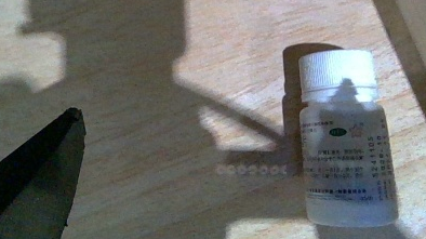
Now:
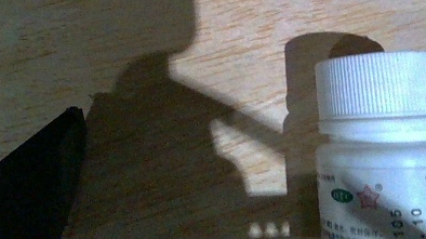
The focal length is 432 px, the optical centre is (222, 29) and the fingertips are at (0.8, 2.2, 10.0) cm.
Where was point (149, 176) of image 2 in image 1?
[168, 142]
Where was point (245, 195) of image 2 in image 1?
[228, 150]
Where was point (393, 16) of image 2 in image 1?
[323, 31]
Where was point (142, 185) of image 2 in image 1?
[163, 148]
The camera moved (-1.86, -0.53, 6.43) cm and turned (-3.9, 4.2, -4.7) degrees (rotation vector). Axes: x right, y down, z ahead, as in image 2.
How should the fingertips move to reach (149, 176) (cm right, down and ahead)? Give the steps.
In image 1: (168, 142)
Lens distortion: small
Corrected for the turn = (168, 142) rotated by (3.9, -4.2, 4.7) degrees = (129, 106)
Parallax in y = 106 - 176 = -70 px
Pixels from centre = 106 - 29 = 77 px
Depth = (focal length * move down - pixels from centre * move ahead) / parallax = (432 * (-0.53) - 77 * 6.43) / (-70) = (-228.96 - 495.11) / (-70) = -724.07 / (-70) = 10.3 cm
Right of the camera = (x - centre x) * depth / focal length = (149 - 222) * 10.3 / 432 = -1.7 cm
Down from the camera = (y - centre y) * depth / focal length = (176 - 29) * 10.3 / 432 = 3.5 cm
From the fingertips = (right, down, depth) - fingertips = (-1.7, 3.5, 10.3) - (0.8, 2.2, 10.0) = (-2.5, 1.3, 0.3) cm
Between the fingers? maybe
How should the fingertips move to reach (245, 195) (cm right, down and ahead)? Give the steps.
In image 1: (228, 150)
Lens distortion: small
Corrected for the turn = (228, 150) rotated by (3.9, -4.2, 4.7) degrees = (188, 118)
Parallax in y = 118 - 195 = -77 px
Pixels from centre = 118 - 29 = 89 px
Depth = (focal length * move down - pixels from centre * move ahead) / parallax = (432 * (-0.53) - 89 * 6.43) / (-77) = (-228.96 - 572.27) / (-77) = -801.23 / (-77) = 10.4 cm
Right of the camera = (x - centre x) * depth / focal length = (245 - 222) * 10.4 / 432 = 0.6 cm
Down from the camera = (y - centre y) * depth / focal length = (195 - 29) * 10.4 / 432 = 4.0 cm
From the fingertips = (right, down, depth) - fingertips = (0.6, 4.0, 10.4) - (0.8, 2.2, 10.0) = (-0.2, 1.8, 0.4) cm
Between the fingers? maybe
